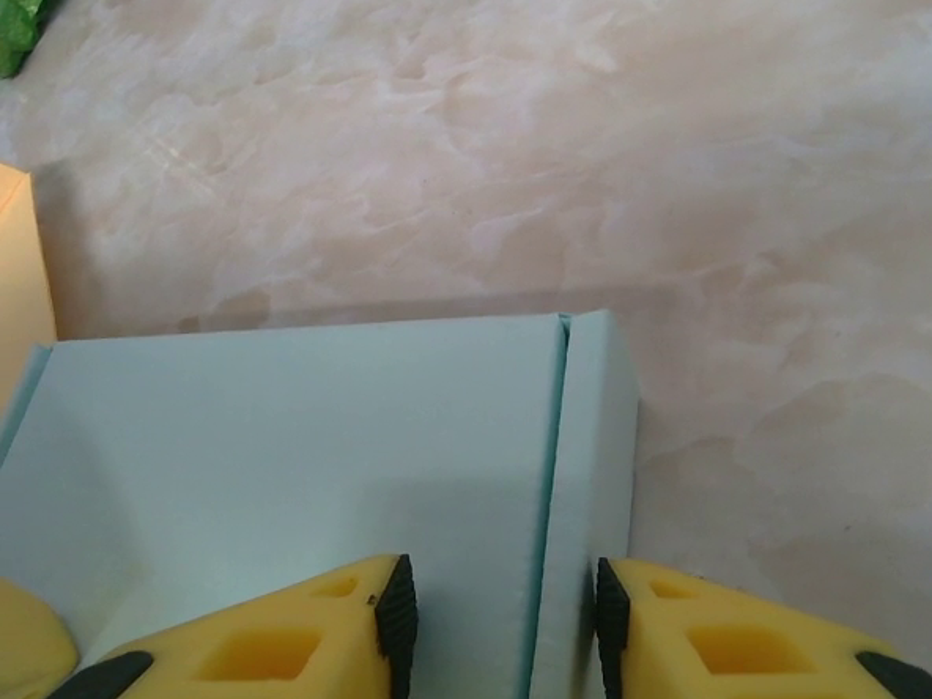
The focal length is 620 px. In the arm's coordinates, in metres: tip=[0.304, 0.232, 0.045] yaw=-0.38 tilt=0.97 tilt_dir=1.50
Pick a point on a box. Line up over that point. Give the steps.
Box: pixel (186, 476)
Where the gripper would land: (512, 591)
Gap right in the picture ≈ -0.070 m
Gap up in the picture ≈ 0.025 m
Picture right, in the arm's axes = (cos(yaw), sin(yaw)) = (cos(-0.38), sin(-0.38)) = (0.929, -0.371)
Picture up, in the arm's axes = (-sin(yaw), cos(yaw)) = (0.371, 0.929)
Move = gap right * picture right + gap up * picture up = -0.070 * (0.929, -0.371) + 0.025 * (0.371, 0.929) = (-0.056, 0.049) m
Target = tip + move = (0.304, 0.232) + (-0.056, 0.049) = (0.248, 0.281) m
Distance to move = sqrt((-0.056)^2 + 0.049^2) = 0.074 m
Already lined up (within 0.02 m)? 0.074 >= 0.02, so no
